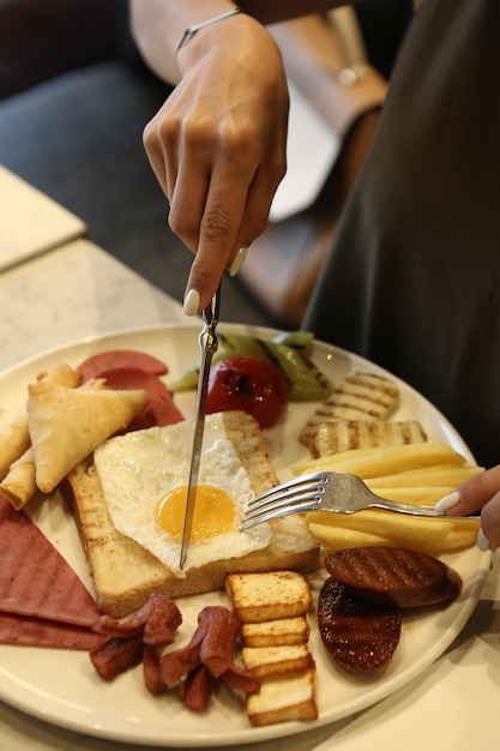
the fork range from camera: 57.2 cm
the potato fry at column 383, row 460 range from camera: 61.6 cm
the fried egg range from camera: 61.4 cm
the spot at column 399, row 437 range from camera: 65.2 cm
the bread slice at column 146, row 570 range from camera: 57.6 cm
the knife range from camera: 59.3 cm
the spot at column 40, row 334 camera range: 74.8 cm
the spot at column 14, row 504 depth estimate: 59.8 cm
